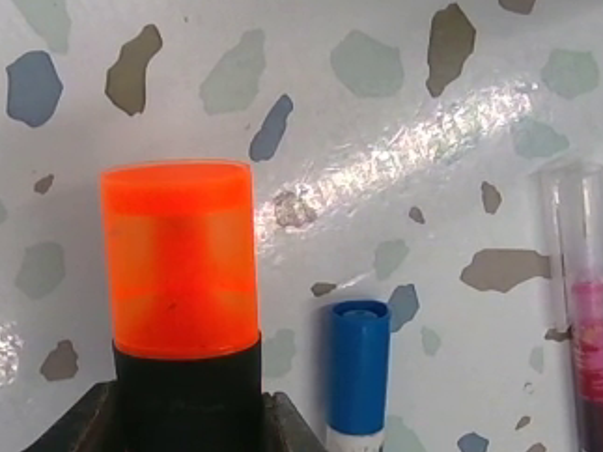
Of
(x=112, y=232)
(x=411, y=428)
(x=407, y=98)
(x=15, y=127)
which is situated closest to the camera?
(x=112, y=232)

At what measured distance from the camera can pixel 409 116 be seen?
18.0cm

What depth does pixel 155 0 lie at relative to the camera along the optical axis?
15.8 cm

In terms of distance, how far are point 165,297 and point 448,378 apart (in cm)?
10.4

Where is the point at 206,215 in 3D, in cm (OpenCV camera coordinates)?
(-1.6, -0.2, 12.0)

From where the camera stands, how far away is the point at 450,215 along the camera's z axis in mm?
189

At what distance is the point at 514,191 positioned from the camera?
0.192 m

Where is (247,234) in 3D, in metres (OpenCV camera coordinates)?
(-0.010, 0.002, 0.128)

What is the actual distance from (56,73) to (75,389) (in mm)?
75

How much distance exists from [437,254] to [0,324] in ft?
0.358

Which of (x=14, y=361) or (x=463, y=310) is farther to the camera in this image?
(x=463, y=310)

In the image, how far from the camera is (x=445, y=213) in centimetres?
18.8

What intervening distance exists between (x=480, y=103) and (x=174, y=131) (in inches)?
2.95

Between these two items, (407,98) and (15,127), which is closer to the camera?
(15,127)

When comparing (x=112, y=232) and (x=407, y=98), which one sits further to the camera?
(x=407, y=98)

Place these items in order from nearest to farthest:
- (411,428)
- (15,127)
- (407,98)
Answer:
(15,127) < (407,98) < (411,428)

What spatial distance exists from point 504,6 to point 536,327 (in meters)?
0.084

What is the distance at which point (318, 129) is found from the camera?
17.4cm

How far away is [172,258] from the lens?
0.394ft

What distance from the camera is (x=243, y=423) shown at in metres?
0.133

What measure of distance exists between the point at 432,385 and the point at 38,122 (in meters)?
0.121

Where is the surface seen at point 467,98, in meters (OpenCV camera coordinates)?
(0.040, -0.030, 0.183)

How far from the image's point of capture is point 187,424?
12.8 cm
